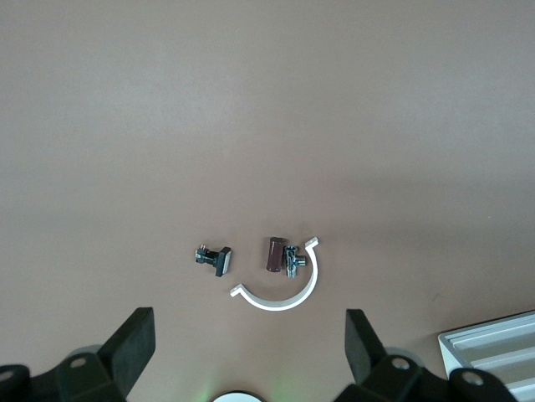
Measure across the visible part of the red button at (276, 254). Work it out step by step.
True size ≈ 6.6 cm
Opposite edges: (274, 272), (278, 238)
Size in pixels = √((278 - 274)² + (272 - 238)²) = 34 px
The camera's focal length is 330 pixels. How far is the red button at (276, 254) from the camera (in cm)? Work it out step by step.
Depth = focal length · true size / size in pixels = 330 · 6.6 / 34 = 64.1 cm
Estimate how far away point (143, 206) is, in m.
0.619
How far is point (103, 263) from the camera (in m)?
0.646
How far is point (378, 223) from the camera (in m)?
0.612
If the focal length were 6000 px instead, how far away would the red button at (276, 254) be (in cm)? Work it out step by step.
Depth = focal length · true size / size in pixels = 6000 · 6.6 / 34 = 1164.7 cm
